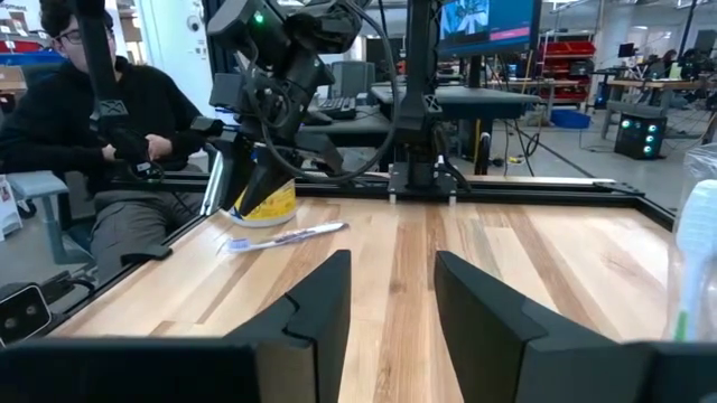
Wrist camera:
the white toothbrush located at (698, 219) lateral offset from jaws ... right 13 centimetres
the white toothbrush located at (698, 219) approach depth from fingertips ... 4 centimetres
